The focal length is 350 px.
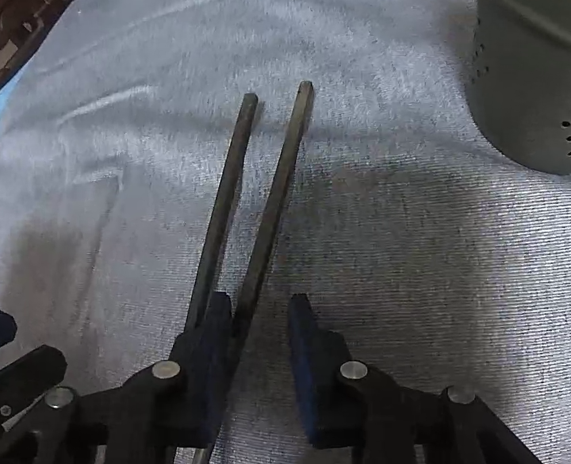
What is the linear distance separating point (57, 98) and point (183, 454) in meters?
0.312

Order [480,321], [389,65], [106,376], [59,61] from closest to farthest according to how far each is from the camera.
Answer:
[480,321]
[106,376]
[389,65]
[59,61]

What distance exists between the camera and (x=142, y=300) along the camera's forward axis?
0.514ft

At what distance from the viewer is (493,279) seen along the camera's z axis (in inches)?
4.64

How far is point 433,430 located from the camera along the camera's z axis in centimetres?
6.7

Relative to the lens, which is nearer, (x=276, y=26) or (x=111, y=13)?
(x=276, y=26)

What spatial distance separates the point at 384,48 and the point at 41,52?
0.430 meters

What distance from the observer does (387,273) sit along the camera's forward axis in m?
0.131

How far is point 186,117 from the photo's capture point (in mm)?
195

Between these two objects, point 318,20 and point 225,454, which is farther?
point 318,20

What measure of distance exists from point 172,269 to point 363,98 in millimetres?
125

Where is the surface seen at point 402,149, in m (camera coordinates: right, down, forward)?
(0.053, -0.036, 0.148)

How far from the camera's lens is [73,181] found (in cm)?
20.6

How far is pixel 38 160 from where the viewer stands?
0.232m

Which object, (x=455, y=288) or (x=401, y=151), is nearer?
(x=455, y=288)

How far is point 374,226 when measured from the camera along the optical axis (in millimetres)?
140

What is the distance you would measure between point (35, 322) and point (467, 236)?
232 mm

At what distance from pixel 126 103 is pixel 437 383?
246 millimetres

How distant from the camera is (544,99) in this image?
0.093m

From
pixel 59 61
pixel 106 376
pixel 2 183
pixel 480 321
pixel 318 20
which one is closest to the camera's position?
pixel 480 321

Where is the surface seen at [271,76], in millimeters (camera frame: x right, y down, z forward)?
(-7, -89, 189)

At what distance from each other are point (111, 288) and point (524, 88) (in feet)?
0.667

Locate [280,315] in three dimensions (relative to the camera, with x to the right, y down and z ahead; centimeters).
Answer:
(-0.2, 3.3, 13.7)
